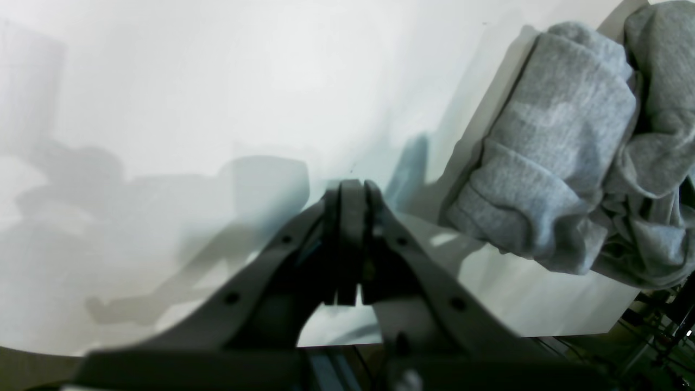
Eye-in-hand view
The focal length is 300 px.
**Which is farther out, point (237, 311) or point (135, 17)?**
point (135, 17)

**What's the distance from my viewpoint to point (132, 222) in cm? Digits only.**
13.8

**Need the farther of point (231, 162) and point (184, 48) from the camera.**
point (231, 162)

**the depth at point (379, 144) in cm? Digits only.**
17.7

